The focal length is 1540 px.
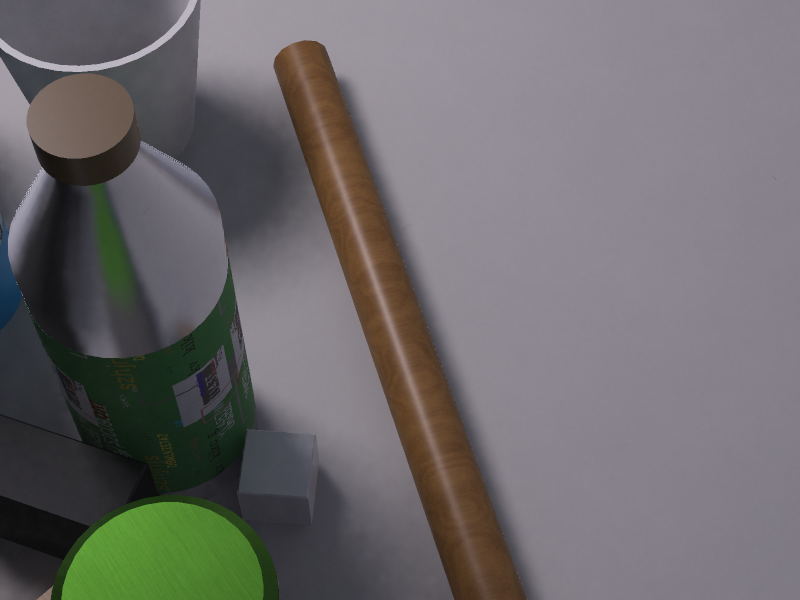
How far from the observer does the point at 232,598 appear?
0.442m

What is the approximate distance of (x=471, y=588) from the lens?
54.7cm

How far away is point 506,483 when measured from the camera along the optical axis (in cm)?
59.3

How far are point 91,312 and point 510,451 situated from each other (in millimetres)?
199

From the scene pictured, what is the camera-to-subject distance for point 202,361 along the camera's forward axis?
1.668 ft

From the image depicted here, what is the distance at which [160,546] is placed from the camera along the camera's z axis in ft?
1.477

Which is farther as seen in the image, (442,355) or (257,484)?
(442,355)

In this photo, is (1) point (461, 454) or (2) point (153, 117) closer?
(1) point (461, 454)

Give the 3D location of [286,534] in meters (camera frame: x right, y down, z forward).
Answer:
(-0.043, 0.088, 0.582)

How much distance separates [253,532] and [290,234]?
0.218 m

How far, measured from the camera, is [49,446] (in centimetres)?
54.9

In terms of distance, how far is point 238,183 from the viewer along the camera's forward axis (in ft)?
2.181

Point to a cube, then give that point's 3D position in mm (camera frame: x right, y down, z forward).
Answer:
[278, 477], at (-44, 65, 566)

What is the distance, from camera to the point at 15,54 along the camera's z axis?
0.586 meters

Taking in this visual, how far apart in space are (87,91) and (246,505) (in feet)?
0.635

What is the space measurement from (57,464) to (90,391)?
0.049m

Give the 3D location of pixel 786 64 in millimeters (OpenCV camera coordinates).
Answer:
(175, -106, 698)

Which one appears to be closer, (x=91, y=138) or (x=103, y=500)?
(x=91, y=138)
